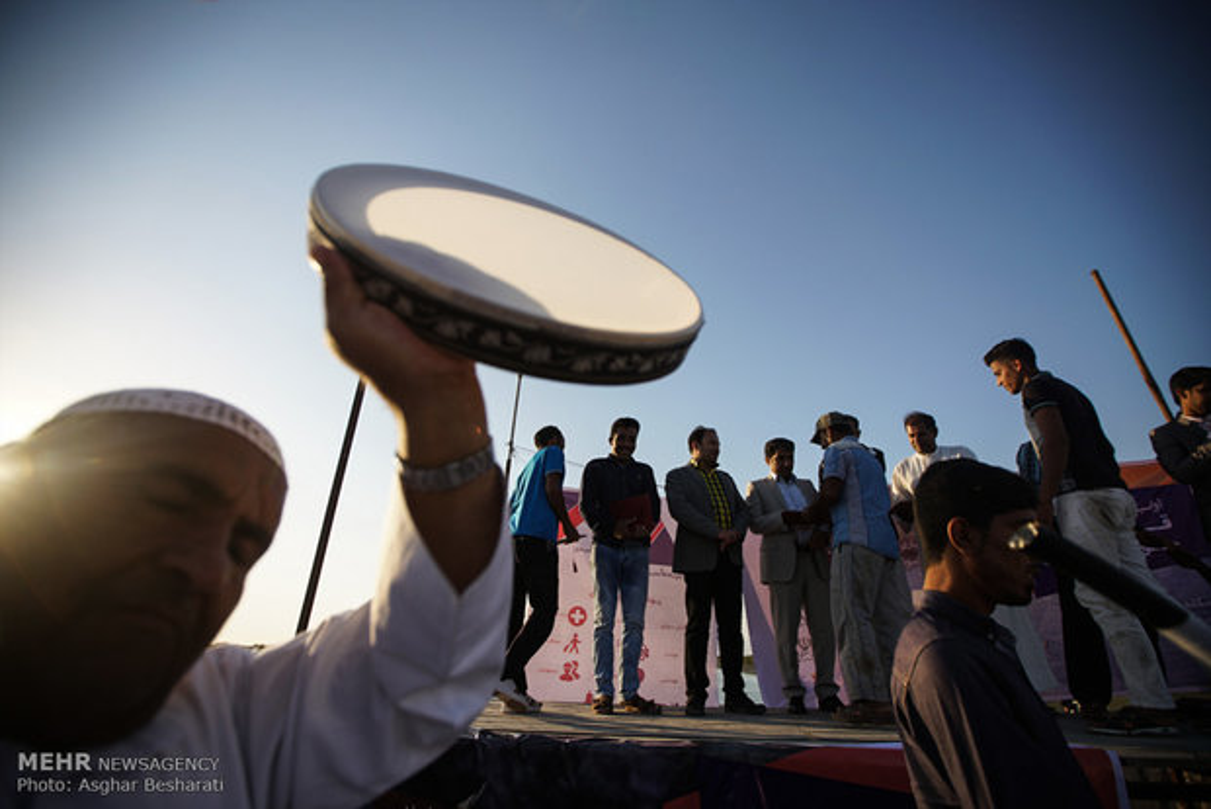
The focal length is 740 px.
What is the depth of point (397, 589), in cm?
50.8
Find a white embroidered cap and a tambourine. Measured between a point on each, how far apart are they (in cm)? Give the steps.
White embroidered cap: pixel (178, 409), depth ~ 50.9 cm
Tambourine: pixel (506, 274), depth ~ 58.3 cm
Difference in the image plane ~ 24.1 cm
Depth difference = 58.3 - 50.9 = 7.4 cm
Total distance = sqrt(difference in the image plane**2 + depth difference**2) = sqrt(24.1**2 + 7.4**2) = 25.2 cm
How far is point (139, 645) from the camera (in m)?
0.462
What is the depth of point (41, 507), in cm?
47.0
